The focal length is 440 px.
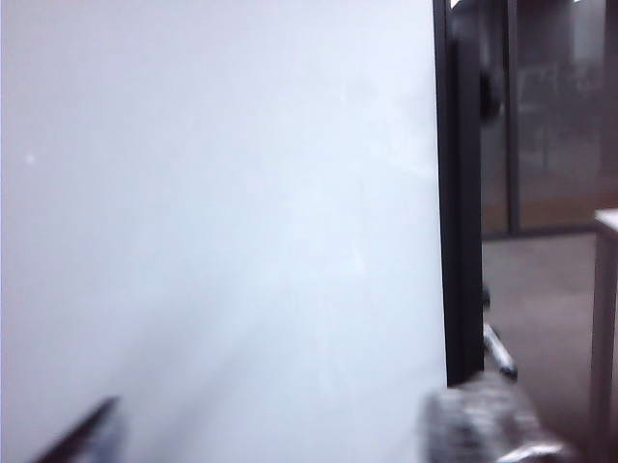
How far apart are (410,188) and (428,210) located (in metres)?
0.030

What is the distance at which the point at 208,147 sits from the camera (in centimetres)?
44.5

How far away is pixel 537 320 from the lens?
1960 millimetres

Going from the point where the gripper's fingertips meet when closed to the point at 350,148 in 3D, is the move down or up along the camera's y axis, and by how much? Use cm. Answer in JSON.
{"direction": "up", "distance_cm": 12.0}

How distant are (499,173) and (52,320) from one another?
2.727m

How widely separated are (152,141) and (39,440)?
403 millimetres

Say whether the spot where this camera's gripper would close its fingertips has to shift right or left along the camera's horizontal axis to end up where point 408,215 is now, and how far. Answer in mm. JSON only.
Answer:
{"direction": "right", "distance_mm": 108}

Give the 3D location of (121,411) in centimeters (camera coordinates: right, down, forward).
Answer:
(-23.2, 21.8, 52.9)

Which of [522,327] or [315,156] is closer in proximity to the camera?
[315,156]

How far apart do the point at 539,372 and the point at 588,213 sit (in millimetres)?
1569

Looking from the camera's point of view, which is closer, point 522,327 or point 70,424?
point 70,424

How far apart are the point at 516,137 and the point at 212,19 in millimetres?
2661

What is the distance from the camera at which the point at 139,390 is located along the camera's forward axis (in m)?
0.522

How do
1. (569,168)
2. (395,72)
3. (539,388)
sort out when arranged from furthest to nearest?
1. (569,168)
2. (539,388)
3. (395,72)

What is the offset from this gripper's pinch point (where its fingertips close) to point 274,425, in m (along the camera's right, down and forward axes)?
(-0.039, 0.199, 0.436)

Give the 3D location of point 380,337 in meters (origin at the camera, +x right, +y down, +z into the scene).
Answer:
(0.075, 0.122, 0.499)

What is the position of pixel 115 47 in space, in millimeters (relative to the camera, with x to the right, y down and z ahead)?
(-190, -175, 422)

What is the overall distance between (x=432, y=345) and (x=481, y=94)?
0.275m

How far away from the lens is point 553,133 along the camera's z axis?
8.746 feet

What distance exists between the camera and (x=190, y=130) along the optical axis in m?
0.441

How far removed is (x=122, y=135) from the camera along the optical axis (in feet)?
1.453

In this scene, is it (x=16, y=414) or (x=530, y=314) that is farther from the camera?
(x=530, y=314)

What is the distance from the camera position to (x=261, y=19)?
41.2 centimetres

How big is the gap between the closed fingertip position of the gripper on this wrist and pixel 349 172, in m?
0.369

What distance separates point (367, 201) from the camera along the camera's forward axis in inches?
17.99

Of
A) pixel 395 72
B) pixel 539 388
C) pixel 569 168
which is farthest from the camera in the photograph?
pixel 569 168

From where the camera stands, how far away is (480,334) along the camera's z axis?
0.478 metres
